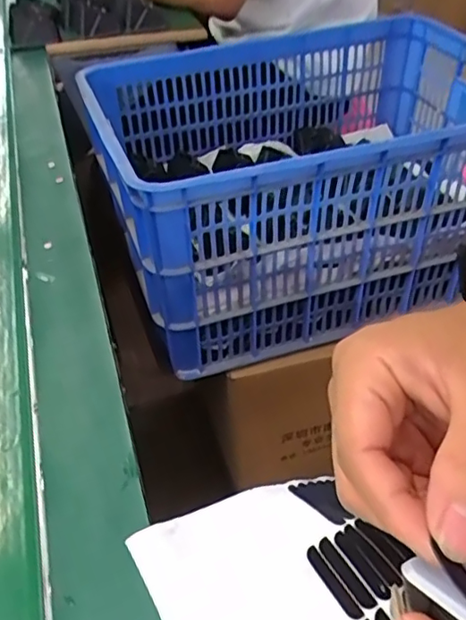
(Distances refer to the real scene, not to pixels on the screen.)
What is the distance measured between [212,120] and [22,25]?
0.992 ft

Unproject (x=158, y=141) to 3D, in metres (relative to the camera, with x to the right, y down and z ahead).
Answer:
(-0.118, -0.267, 0.935)

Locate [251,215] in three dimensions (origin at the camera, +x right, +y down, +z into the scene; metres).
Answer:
(0.021, -0.107, 0.666)

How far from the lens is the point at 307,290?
0.77 meters

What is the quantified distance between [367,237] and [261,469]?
45.5 centimetres

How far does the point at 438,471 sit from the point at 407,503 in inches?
0.59

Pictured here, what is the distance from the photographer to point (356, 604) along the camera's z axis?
26.5 centimetres

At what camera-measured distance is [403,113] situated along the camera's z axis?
3.347 feet

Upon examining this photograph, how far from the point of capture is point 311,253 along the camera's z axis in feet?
2.41

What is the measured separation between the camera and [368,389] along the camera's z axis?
0.21m

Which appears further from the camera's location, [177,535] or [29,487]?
[29,487]

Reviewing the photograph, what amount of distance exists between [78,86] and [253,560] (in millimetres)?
786

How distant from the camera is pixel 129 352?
1.33 metres

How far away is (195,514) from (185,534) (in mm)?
14

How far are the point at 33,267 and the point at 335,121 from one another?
70.8 cm

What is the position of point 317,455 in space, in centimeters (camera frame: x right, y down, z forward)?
(14.3, 24.8, 97.9)

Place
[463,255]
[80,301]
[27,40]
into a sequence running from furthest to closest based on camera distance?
1. [27,40]
2. [80,301]
3. [463,255]

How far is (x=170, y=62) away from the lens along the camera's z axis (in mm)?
879

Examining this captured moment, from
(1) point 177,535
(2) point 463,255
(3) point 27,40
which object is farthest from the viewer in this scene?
(3) point 27,40

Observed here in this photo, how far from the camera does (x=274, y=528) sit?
0.29 metres

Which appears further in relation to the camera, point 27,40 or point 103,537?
point 27,40

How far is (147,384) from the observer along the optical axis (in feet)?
4.41
